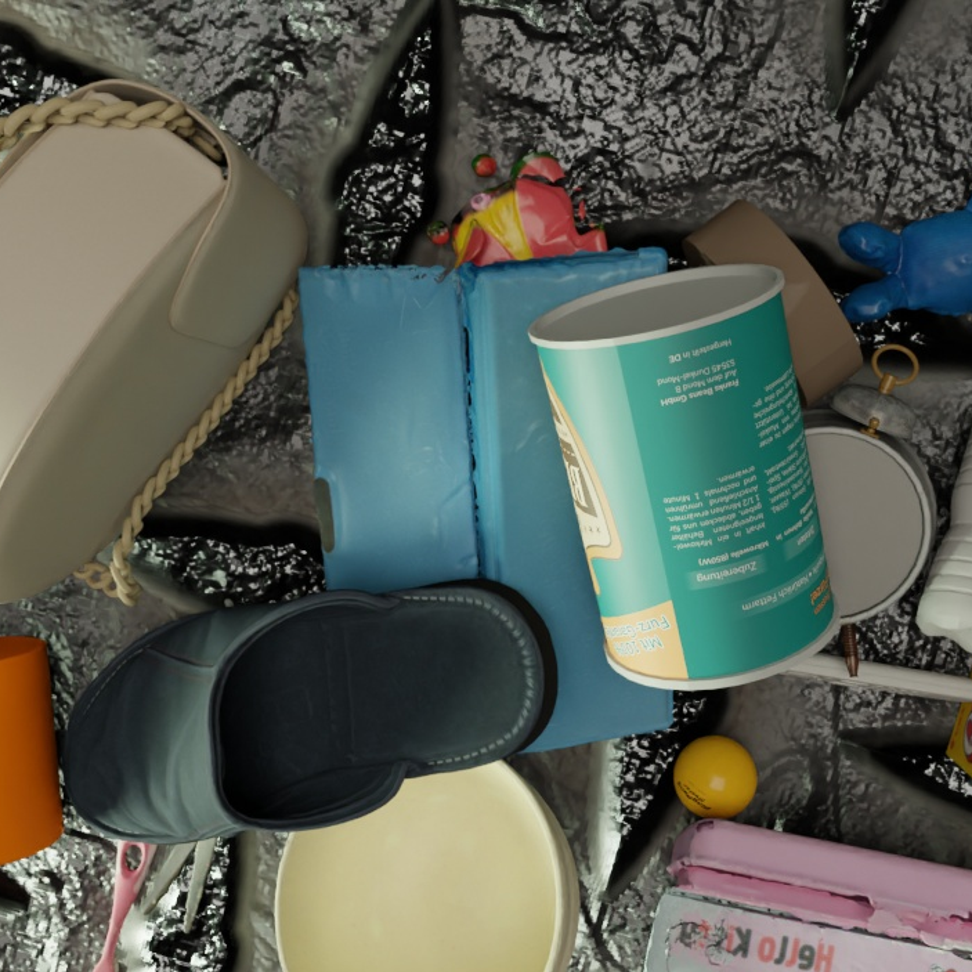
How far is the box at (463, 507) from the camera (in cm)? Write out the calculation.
Edges: (529, 261), (532, 752)
Actual size across the view ≈ 22.6 cm
Size in pixels = sqrt((532 - 529)^2 + (752 - 261)^2) = 491 px
Focal length ≈ 1270 px
Depth = focal length * actual size / size in pixels = 1270 * 22.6 / 491 = 58.5 cm
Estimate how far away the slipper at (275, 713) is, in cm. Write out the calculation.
Edges: (60, 754), (547, 673)
Actual size across the view ≈ 22.2 cm
Size in pixels = sqrt((547 - 60)^2 + (754 - 673)^2) = 494 px
Depth = focal length * actual size / size in pixels = 1270 * 22.2 / 494 = 57.1 cm
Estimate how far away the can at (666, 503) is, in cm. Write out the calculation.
Edges: (655, 275), (746, 683)
Actual size across the view ≈ 16.9 cm
Size in pixels = sqrt((746 - 655)^2 + (683 - 275)^2) = 418 px
Depth = focal length * actual size / size in pixels = 1270 * 16.9 / 418 = 51.3 cm
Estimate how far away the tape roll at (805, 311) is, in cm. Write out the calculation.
Edges: (711, 218), (848, 380)
Actual size across the view ≈ 9.5 cm
Size in pixels = sqrt((848 - 711)^2 + (380 - 218)^2) = 212 px
Depth = focal length * actual size / size in pixels = 1270 * 9.5 / 212 = 56.9 cm
